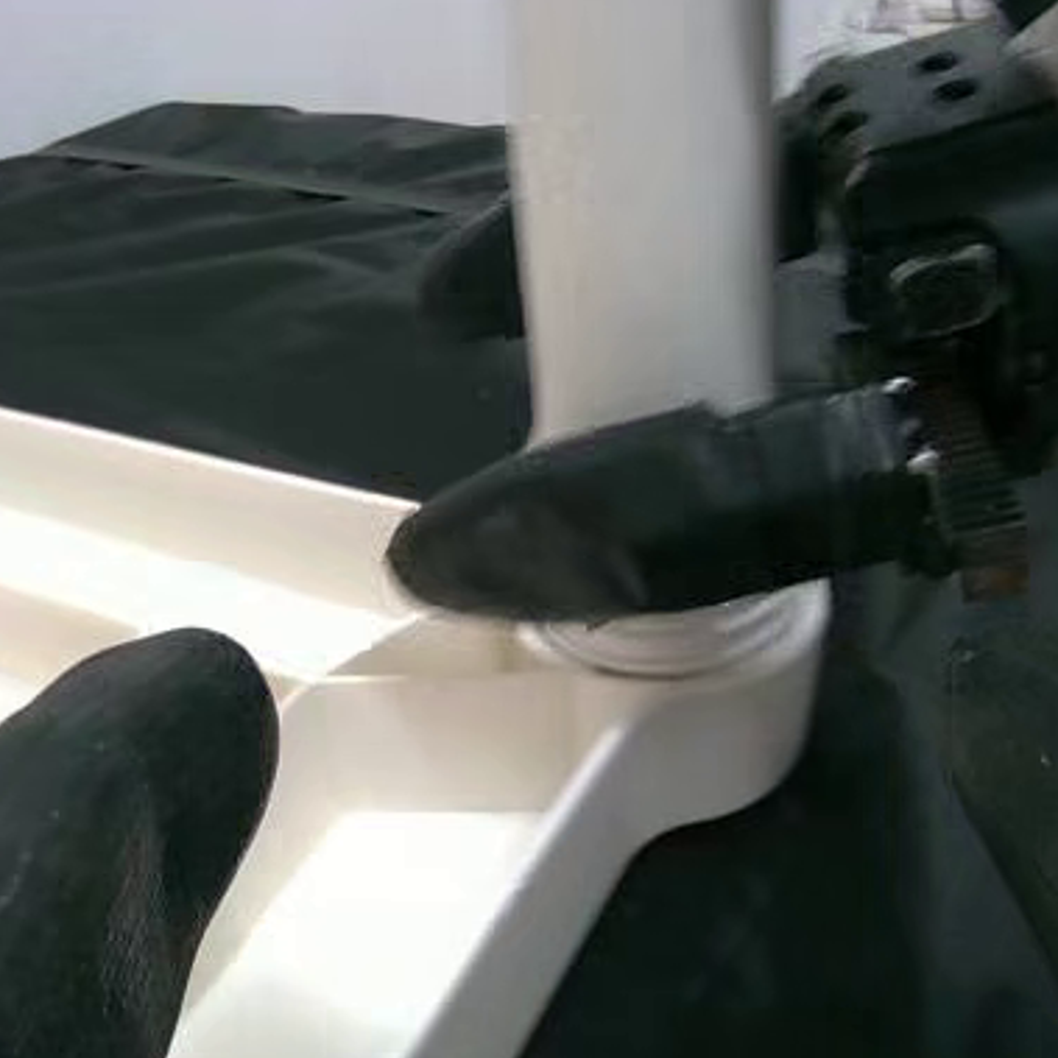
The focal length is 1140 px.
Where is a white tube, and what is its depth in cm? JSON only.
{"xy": [646, 32], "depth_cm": 13.9}
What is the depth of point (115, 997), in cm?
6.7
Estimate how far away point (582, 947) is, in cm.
18.3
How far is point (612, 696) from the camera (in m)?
0.18
